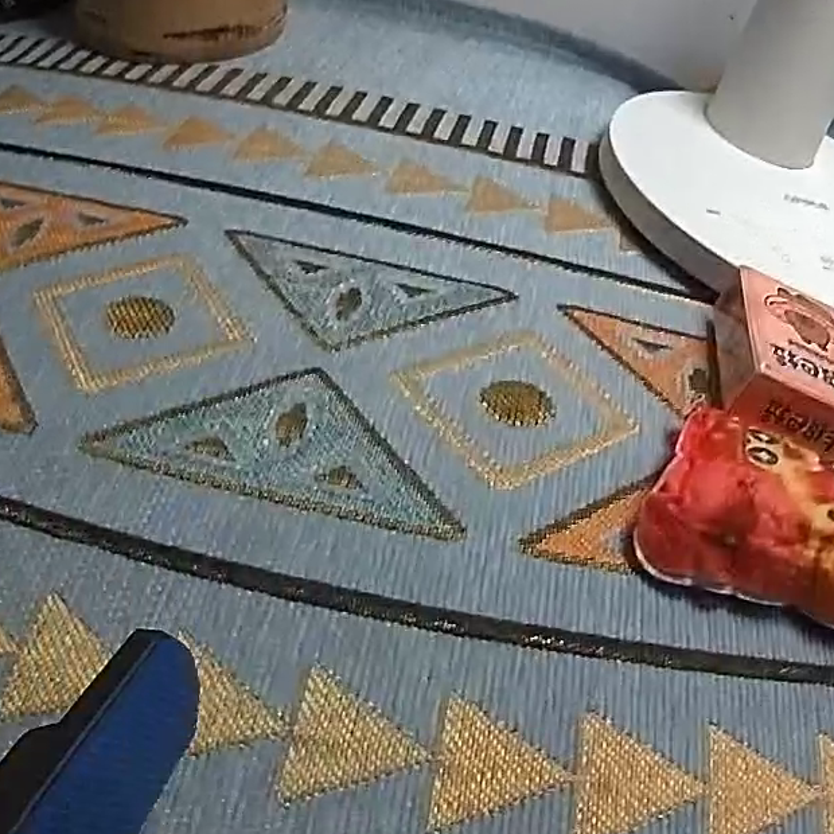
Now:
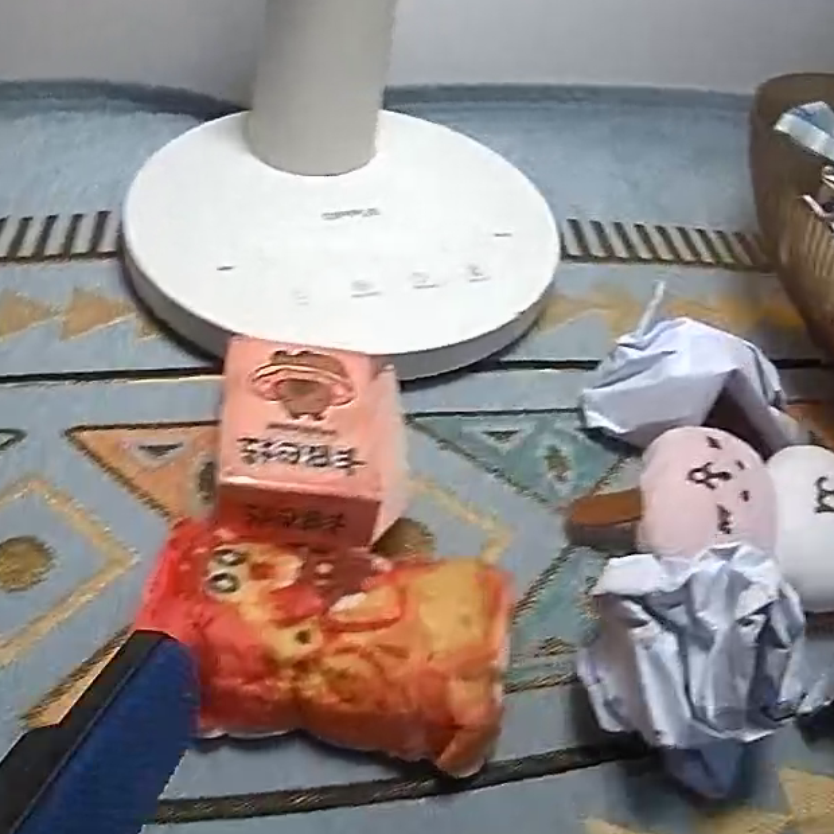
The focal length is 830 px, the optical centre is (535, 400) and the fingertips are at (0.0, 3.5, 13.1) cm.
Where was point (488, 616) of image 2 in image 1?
out of view
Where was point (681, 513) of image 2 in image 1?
out of view
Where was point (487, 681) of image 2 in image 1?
out of view
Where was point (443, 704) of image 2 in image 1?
out of view
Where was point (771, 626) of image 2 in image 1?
out of view
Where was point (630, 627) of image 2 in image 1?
out of view
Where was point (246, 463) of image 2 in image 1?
[778, 364]
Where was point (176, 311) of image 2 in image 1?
[672, 234]
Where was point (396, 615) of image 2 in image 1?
out of view
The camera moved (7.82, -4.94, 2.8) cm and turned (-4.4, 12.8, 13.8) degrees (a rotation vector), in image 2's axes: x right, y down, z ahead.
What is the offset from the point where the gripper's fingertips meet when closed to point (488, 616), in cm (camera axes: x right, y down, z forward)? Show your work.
Same point in image 1: out of view, so can't triangulate
Depth by eye ≈ 18.5 cm
Right of the camera ≈ -1.1 cm
Down from the camera ≈ 5.0 cm
Offset = (right, down, depth) − fingertips = (-1.1, 5.0, 18.5) − (0.0, 3.5, 13.1) = (-1.1, 1.5, 5.4) cm
Between the fingers? no
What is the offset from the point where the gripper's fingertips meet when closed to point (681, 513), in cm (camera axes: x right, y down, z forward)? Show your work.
Same point in image 1: out of view, so can't triangulate
Depth by eye ≈ 21.2 cm
Right of the camera = (x − centre x) × depth ÷ focal length = (681 − 535) × 21.2 ÷ 830 = 3.7 cm
Down from the camera = (y − centre y) × depth ÷ focal length = (513 − 400) × 21.2 ÷ 830 = 2.9 cm
Offset = (right, down, depth) − fingertips = (3.7, 2.9, 21.2) − (0.0, 3.5, 13.1) = (3.7, -0.6, 8.1) cm
Between the fingers? no
